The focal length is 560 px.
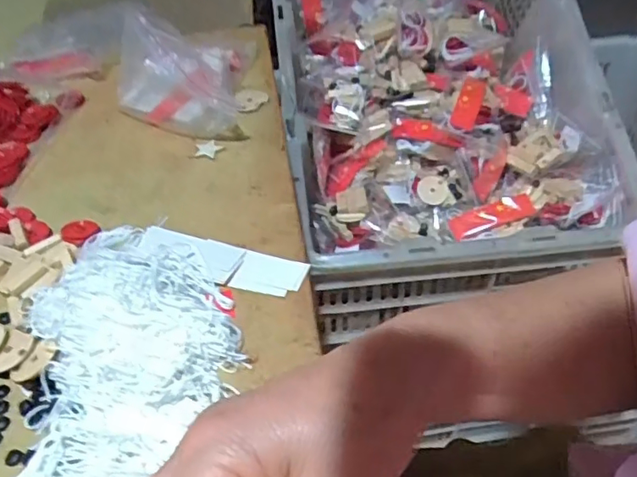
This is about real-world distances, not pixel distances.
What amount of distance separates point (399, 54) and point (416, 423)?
0.488 meters

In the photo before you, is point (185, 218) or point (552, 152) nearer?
point (185, 218)

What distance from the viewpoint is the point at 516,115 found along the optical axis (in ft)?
2.097

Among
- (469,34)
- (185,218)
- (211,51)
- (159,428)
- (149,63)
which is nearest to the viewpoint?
(159,428)

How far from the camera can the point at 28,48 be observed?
623 millimetres

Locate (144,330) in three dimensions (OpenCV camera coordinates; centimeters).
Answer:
(-11.0, 5.8, 35.7)

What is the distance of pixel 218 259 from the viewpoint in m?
0.435

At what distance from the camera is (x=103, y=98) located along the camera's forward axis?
1.947ft

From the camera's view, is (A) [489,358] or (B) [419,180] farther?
(B) [419,180]

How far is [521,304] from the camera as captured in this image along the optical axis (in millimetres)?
280

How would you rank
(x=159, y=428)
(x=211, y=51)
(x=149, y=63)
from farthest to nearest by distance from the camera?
(x=211, y=51) → (x=149, y=63) → (x=159, y=428)

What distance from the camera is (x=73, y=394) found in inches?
13.62

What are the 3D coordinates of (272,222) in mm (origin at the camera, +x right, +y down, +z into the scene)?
(-38, -14, 460)

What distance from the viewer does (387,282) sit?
56.3 cm

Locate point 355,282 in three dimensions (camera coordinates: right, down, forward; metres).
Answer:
(0.037, 0.044, 0.561)

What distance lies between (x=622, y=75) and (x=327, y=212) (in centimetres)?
49.8

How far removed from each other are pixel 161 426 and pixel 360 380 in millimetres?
178

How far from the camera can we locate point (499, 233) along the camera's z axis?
0.584m

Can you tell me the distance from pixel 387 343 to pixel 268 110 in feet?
1.247

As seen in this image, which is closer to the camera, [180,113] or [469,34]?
[180,113]

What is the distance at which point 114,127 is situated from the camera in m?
0.565

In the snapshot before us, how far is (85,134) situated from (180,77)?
137 mm

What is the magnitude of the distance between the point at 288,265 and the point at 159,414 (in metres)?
0.141
